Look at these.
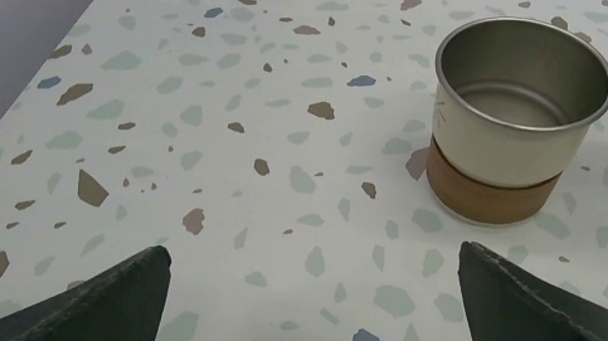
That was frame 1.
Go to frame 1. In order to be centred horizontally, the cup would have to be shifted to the left.
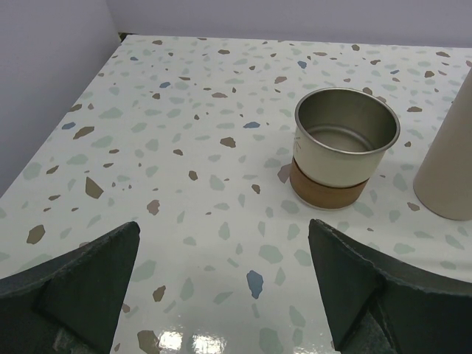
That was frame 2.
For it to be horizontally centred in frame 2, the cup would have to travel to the left.
